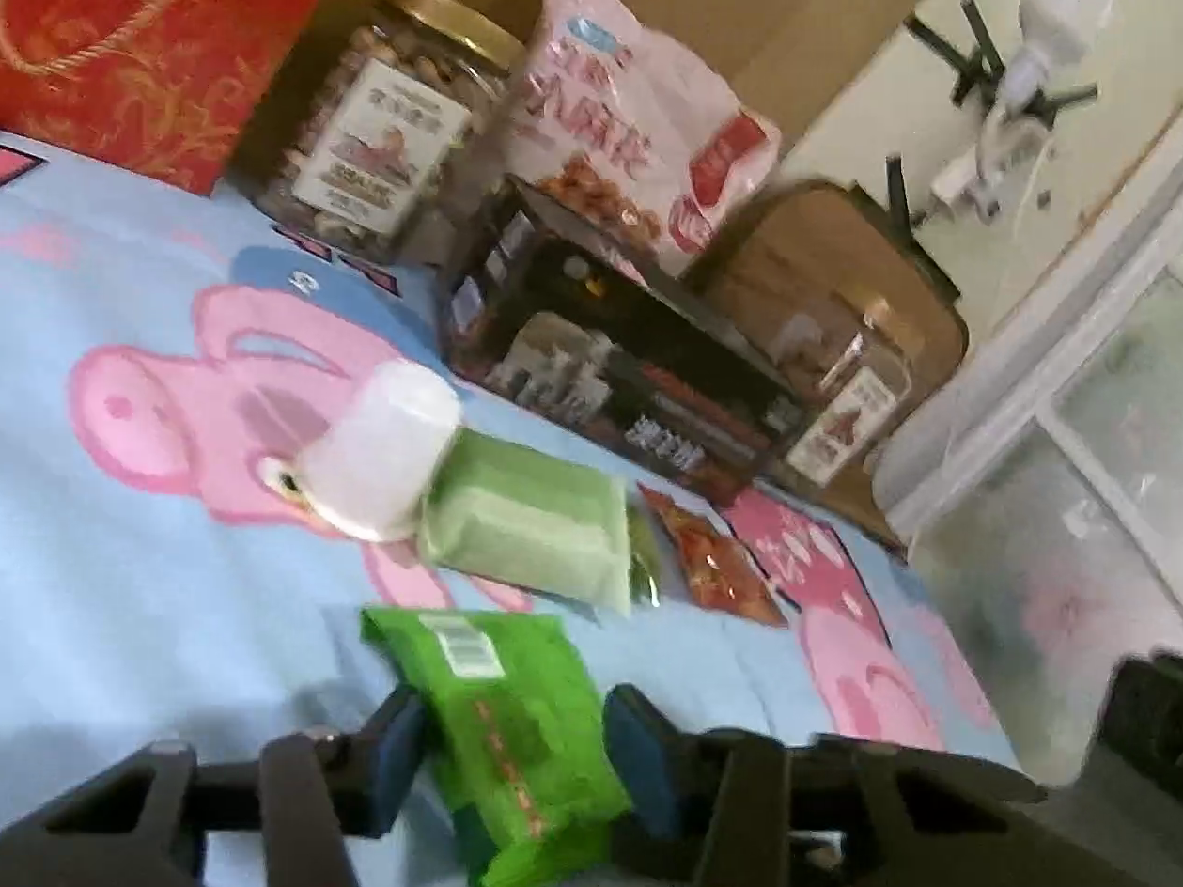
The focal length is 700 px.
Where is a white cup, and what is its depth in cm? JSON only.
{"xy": [388, 458], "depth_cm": 19.3}
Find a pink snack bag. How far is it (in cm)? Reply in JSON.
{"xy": [623, 101], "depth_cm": 38.0}
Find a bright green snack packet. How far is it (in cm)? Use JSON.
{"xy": [510, 721], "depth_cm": 15.9}
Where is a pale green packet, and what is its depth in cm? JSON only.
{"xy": [529, 533], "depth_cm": 21.9}
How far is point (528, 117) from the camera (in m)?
0.37
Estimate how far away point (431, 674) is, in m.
0.16
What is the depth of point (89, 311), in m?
0.19
